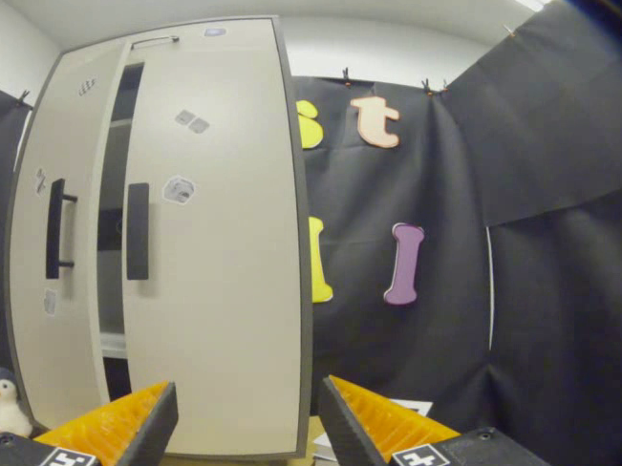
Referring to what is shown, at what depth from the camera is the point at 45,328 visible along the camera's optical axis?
30.0 cm

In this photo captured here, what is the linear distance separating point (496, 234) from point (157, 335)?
107.7 cm

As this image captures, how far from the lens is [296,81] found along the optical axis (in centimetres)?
114.2

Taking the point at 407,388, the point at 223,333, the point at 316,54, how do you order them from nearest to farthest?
1. the point at 223,333
2. the point at 407,388
3. the point at 316,54

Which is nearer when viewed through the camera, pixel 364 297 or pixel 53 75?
pixel 53 75

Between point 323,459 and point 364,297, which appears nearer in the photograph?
point 323,459

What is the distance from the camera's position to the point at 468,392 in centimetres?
92.3

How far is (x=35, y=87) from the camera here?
851mm

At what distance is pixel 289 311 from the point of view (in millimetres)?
404

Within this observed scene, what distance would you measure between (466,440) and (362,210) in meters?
0.965

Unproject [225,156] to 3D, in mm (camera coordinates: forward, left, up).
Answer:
(425, 121, 131)

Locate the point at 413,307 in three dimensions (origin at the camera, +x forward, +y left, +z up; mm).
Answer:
(984, -361, -272)

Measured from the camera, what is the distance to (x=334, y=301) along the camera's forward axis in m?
0.938

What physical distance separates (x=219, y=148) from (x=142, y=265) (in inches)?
8.83

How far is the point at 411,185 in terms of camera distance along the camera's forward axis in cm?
104.7

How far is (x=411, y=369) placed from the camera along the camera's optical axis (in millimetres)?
953

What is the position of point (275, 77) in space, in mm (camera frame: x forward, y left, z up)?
(477, 45, 313)

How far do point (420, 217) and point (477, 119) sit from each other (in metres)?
0.520

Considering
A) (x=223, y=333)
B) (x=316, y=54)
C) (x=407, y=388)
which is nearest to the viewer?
(x=223, y=333)

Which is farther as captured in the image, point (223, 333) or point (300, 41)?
point (300, 41)

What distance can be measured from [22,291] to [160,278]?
0.873 feet

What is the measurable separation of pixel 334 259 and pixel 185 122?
0.667m

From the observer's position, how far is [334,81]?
3.835 ft
